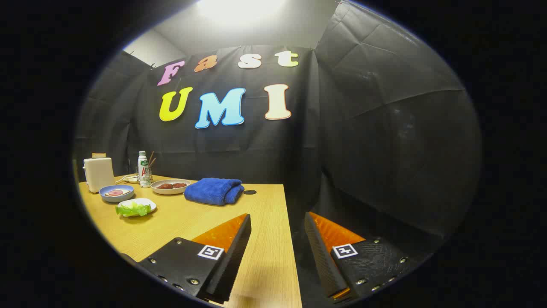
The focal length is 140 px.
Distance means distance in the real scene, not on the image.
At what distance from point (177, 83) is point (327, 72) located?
944 millimetres

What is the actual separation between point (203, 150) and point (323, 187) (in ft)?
2.189

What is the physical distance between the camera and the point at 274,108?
0.620 meters

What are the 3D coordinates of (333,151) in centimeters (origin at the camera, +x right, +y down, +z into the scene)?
(25.7, -2.4, 59.6)

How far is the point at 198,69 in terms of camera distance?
2.059ft

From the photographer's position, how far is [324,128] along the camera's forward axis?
60.2 centimetres

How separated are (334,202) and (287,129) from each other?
475 millimetres

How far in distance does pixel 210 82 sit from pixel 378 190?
3.507ft

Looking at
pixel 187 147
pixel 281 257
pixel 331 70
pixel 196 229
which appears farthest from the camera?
pixel 187 147

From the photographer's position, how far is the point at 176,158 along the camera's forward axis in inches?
26.18

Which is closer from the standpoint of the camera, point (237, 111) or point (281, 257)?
point (281, 257)

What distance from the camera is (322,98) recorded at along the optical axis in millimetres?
548

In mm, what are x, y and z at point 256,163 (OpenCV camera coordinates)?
(-100, 41, 655)

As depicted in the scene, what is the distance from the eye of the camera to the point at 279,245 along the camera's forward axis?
0.216m

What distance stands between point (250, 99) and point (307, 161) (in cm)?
45.8

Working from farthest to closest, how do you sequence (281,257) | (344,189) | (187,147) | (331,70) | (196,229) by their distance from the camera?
(187,147) → (344,189) → (331,70) → (196,229) → (281,257)

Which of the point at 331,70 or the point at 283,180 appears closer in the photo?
the point at 331,70

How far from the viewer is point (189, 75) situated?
0.635m

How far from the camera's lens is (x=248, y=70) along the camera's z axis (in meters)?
0.593

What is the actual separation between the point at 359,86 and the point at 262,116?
18.83 inches

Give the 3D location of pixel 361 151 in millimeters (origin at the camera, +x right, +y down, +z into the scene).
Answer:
(347, -24, 495)

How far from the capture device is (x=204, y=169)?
661mm

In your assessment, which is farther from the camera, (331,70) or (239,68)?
(239,68)
